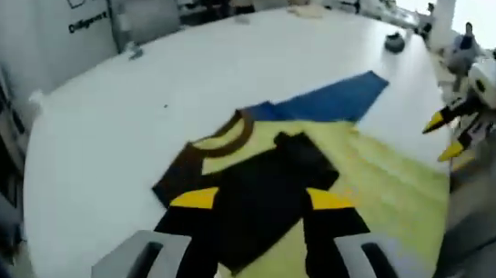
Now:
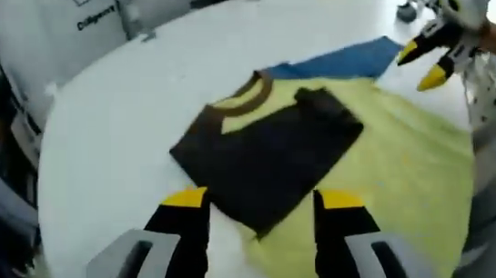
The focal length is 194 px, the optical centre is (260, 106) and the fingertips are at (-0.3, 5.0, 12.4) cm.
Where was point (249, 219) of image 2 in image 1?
[226, 258]
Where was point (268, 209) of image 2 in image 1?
[243, 251]
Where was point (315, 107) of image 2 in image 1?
[293, 153]
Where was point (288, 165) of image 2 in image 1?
[264, 210]
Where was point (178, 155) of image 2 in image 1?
[161, 193]
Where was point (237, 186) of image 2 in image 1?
[216, 228]
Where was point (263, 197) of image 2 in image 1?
[239, 239]
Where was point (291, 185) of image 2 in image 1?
[266, 228]
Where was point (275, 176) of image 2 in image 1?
[251, 220]
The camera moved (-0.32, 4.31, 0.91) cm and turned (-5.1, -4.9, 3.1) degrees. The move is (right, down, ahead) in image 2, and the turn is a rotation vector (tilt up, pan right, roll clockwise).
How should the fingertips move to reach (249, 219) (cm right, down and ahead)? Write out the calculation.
Same point in image 1: (226, 258)
Lens distortion: too large to triangulate
Depth ≈ 17.8 cm
Right of the camera ≈ -1.2 cm
Down from the camera ≈ 11.9 cm
Offset = (right, down, depth) - fingertips = (-1.2, 11.9, 17.8) - (-0.3, 5.0, 12.4) = (-0.9, 6.9, 5.4) cm
If I closed now, would that point be between the fingertips? no
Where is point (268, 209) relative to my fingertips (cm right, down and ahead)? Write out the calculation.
Same point in image 1: (243, 251)
Lens distortion: too large to triangulate
Depth ≈ 18.5 cm
Right of the camera ≈ 0.8 cm
Down from the camera ≈ 11.0 cm
Offset = (right, down, depth) - fingertips = (0.8, 11.0, 18.5) - (-0.3, 5.0, 12.4) = (1.1, 6.0, 6.1) cm
If I closed now, would that point be between the fingertips? no
